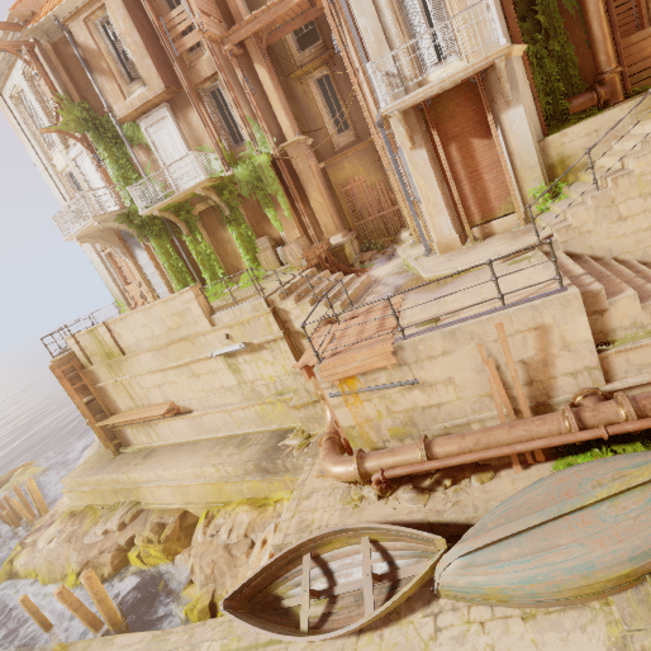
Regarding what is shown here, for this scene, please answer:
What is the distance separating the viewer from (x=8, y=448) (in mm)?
48352

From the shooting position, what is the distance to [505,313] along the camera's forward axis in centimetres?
728

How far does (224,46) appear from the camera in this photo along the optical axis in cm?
1475

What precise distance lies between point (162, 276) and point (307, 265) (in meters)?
8.85

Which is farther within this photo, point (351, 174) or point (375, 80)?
point (351, 174)

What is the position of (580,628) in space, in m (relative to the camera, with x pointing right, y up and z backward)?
(3.61, -4.27, -5.64)

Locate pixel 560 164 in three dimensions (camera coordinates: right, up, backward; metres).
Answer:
(6.53, 4.49, -10.64)

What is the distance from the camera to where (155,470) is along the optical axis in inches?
635

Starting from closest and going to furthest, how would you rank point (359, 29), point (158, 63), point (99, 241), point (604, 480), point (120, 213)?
point (604, 480), point (359, 29), point (158, 63), point (120, 213), point (99, 241)

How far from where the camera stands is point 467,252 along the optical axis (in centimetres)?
1147

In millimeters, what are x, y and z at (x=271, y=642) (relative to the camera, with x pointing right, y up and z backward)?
(-1097, -6657, -8899)

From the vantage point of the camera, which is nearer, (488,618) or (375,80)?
(488,618)

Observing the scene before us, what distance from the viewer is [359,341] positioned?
848 centimetres

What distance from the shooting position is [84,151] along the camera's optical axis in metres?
19.3

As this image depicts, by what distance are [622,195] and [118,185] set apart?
19460mm

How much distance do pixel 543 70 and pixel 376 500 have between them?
12.6 metres

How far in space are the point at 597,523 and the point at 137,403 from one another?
1716 cm

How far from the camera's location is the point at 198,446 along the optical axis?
645 inches

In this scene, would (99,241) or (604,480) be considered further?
(99,241)

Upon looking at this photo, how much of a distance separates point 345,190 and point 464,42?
835 centimetres

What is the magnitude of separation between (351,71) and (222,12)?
5907 mm

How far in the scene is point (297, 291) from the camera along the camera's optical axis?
1320 cm

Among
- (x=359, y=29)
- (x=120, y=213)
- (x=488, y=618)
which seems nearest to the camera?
(x=488, y=618)
